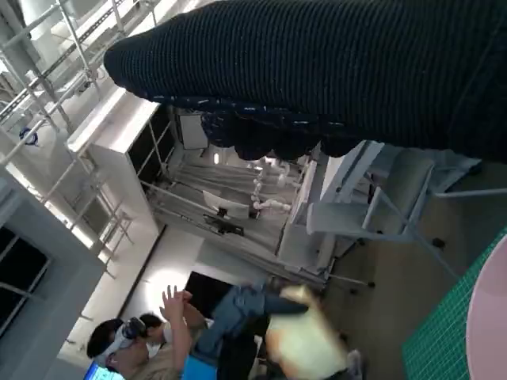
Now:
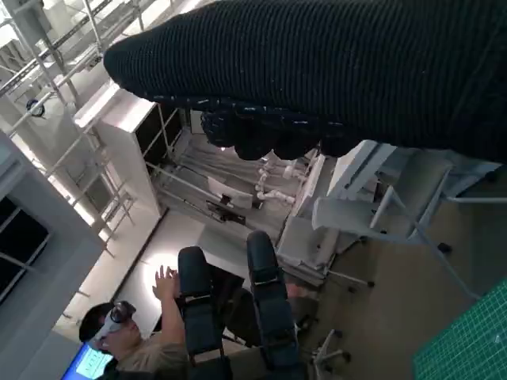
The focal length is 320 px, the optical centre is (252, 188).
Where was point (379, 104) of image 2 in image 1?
on the gripper
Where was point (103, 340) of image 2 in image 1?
[111, 357]
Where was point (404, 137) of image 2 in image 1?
on the gripper
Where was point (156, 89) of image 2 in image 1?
on the gripper
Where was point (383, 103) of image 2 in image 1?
on the gripper
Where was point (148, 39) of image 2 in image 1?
on the gripper
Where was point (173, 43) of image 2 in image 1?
on the gripper
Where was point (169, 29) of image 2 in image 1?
on the gripper
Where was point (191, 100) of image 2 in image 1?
on the gripper
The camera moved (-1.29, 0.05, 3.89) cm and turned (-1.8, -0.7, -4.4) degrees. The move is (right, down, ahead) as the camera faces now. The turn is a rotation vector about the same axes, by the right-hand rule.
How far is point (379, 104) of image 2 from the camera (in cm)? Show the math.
Match in image 1: it moves with the camera, so can't triangulate
Depth: about 7.3 cm
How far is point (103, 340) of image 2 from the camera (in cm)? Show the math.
Match in image 1: (111, 357)
Lens distortion: small
Without the rotation = (111, 357) rotated by (1.8, 0.7, 4.4) degrees = (106, 333)
Shift in y = 333 - 340 = -7 px, too small to triangulate
Depth: about 109.4 cm
